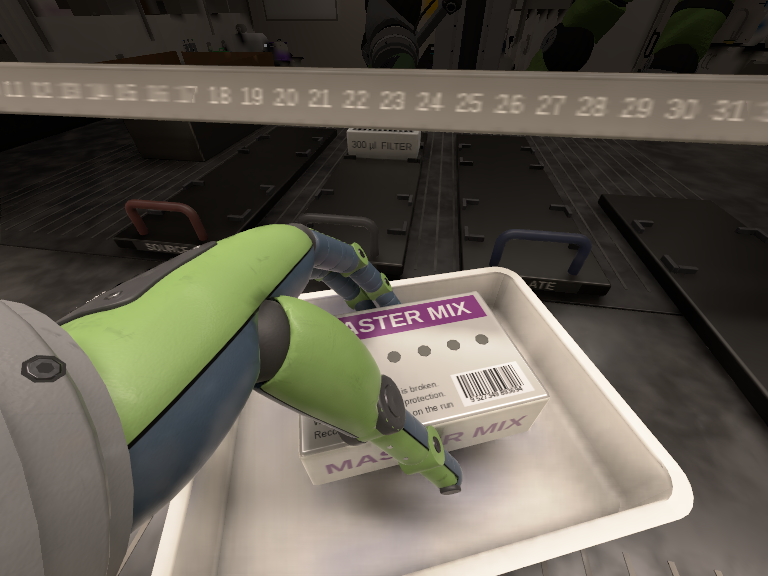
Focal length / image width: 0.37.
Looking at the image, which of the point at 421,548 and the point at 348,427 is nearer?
the point at 348,427

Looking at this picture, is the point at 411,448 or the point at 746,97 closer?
the point at 411,448

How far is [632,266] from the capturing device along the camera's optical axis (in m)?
0.35

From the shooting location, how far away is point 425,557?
0.538 ft

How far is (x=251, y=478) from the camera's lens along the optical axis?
0.19 meters

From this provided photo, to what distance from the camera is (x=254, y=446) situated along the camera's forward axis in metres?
0.21

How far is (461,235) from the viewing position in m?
0.37

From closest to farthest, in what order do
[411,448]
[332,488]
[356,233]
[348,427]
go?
[348,427] < [411,448] < [332,488] < [356,233]

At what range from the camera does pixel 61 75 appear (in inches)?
9.17

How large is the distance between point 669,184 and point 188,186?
78.7 centimetres

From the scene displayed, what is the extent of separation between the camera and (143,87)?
22.6 centimetres

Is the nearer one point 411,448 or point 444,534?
point 411,448

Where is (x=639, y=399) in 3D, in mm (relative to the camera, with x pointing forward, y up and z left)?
(234, -85, -196)

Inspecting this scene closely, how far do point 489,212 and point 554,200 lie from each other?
10.8 cm

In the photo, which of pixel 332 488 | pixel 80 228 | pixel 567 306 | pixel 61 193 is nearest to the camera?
pixel 332 488

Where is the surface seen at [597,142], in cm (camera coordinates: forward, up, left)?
(68.3, 32.5, -47.7)

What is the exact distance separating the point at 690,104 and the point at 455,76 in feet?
0.46

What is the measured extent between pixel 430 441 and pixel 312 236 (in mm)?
103

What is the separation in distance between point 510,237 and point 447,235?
0.379 feet

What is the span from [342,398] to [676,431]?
0.26 metres

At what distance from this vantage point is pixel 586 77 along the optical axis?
187mm

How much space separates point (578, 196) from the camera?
487mm

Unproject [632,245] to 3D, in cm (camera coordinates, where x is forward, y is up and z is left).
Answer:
(37.5, 5.2, -30.5)
